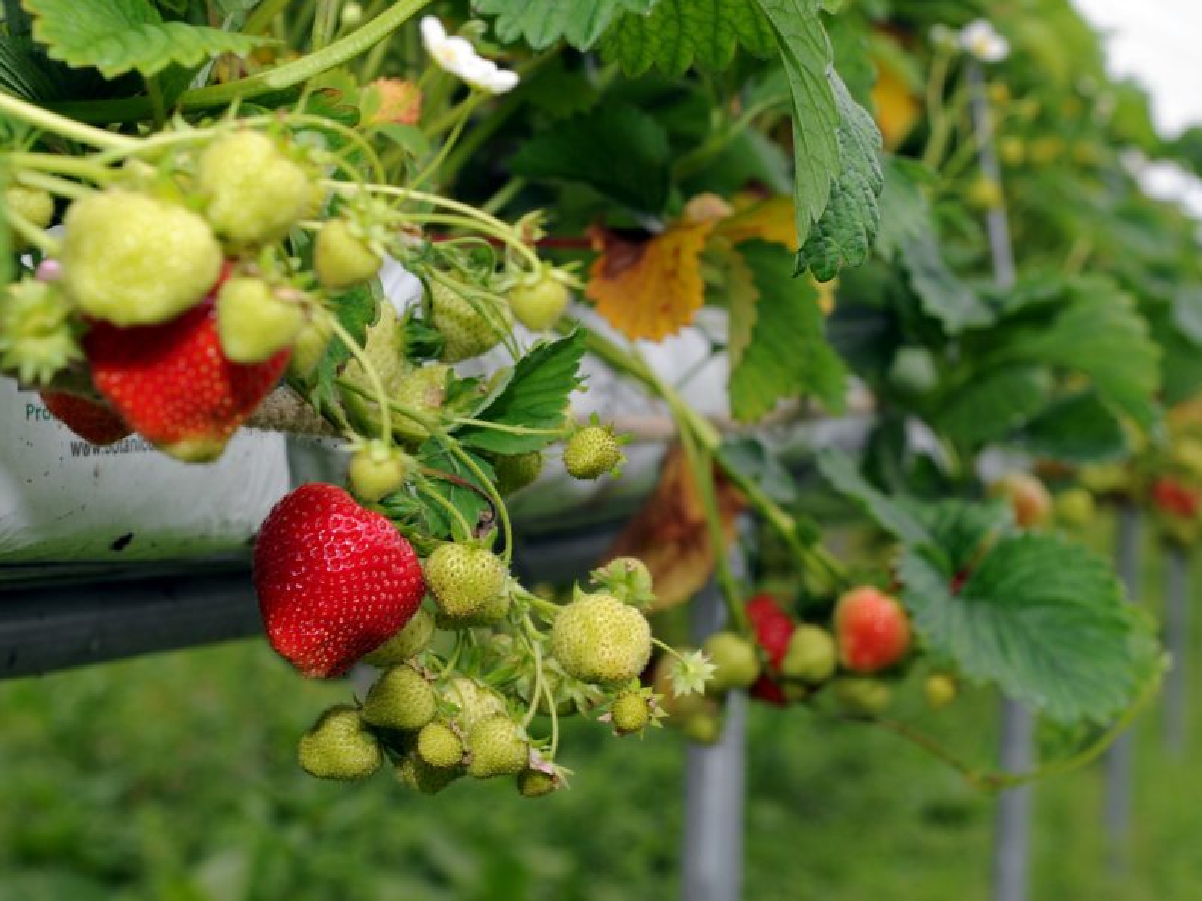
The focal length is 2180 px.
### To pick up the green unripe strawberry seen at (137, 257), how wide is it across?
approximately 1.1in

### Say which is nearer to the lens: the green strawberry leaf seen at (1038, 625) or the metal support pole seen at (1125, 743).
the green strawberry leaf

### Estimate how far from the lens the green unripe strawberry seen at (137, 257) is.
approximately 15.1in

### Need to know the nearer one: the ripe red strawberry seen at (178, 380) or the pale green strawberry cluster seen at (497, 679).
the ripe red strawberry

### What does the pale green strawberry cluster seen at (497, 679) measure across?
approximately 3.4in

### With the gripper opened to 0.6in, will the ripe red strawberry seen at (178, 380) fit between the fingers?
nope

